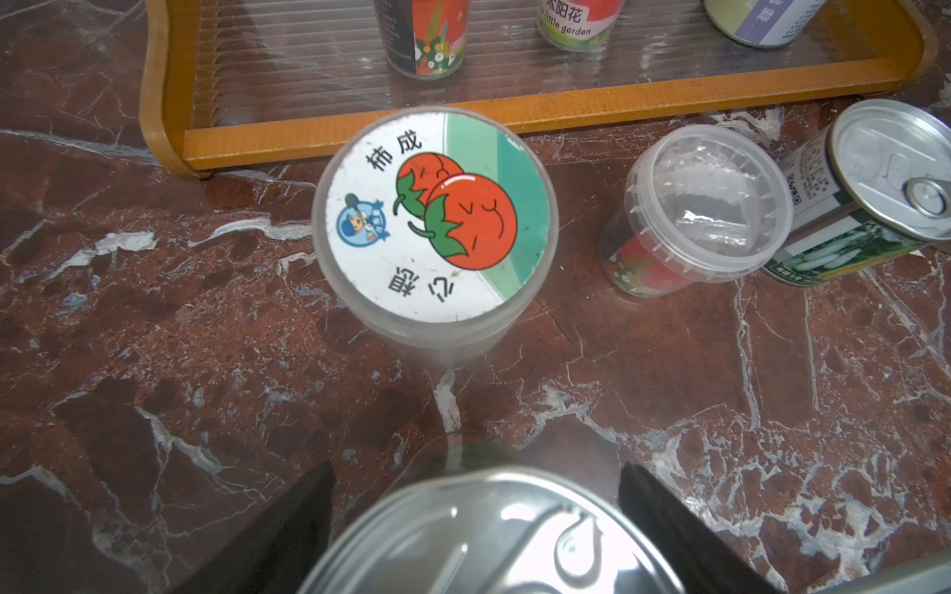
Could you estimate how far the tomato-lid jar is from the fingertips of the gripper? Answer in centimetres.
Right now, the tomato-lid jar is 7.7 cm from the gripper tips.
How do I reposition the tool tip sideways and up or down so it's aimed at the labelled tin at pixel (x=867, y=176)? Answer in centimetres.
The sideways and vertical offset from the gripper's axis to the labelled tin at pixel (x=867, y=176) is 19.2 cm right and 6.3 cm up.
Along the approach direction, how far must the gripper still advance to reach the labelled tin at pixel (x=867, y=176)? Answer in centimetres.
For the fingertips to be even with the labelled tin at pixel (x=867, y=176), the arm must advance 10.7 cm.
